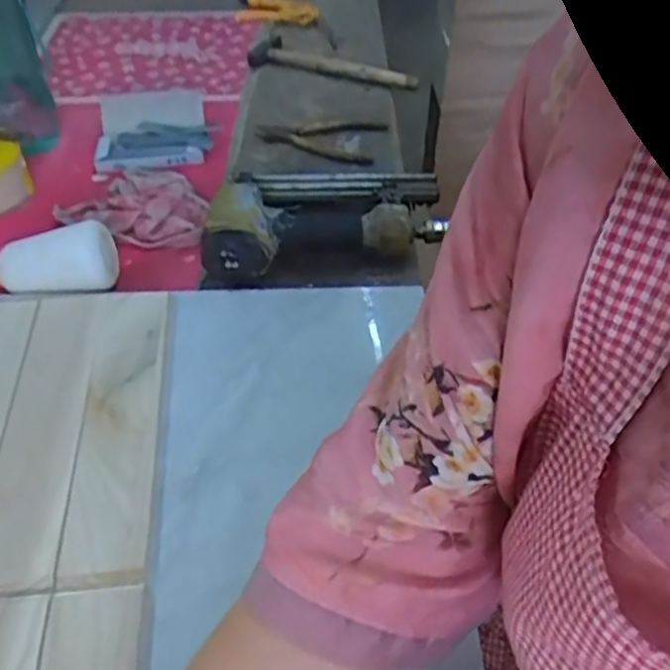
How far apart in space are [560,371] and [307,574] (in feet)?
0.511

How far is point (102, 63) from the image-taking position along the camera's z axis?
3.233 ft

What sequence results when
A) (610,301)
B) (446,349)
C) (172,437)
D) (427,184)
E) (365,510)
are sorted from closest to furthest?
1. (610,301)
2. (446,349)
3. (365,510)
4. (172,437)
5. (427,184)

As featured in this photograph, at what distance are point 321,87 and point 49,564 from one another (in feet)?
2.248

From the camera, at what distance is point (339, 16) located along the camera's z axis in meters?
1.091

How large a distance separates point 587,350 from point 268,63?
87.4 cm

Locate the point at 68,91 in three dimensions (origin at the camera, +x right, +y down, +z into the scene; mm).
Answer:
(-358, -327, 944)

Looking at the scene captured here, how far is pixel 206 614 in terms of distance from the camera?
0.444m

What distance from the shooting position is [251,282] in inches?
25.59

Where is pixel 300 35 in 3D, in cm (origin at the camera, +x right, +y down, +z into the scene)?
(-5.1, -44.7, 104.6)

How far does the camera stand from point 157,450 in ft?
1.720

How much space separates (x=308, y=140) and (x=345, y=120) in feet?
0.221

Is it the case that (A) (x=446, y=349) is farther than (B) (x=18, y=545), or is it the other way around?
(B) (x=18, y=545)

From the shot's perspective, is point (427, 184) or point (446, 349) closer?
point (446, 349)

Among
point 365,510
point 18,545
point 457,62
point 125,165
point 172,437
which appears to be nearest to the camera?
point 365,510

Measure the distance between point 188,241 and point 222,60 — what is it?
0.422 meters

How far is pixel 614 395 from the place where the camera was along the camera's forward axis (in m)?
0.227

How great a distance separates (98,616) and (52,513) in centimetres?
8.6

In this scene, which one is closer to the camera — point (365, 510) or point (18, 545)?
point (365, 510)

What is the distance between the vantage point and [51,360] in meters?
0.579

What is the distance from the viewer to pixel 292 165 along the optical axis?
2.629 ft

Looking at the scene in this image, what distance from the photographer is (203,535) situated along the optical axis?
0.482 meters

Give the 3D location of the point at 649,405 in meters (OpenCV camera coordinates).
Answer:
(0.097, 0.022, 0.217)
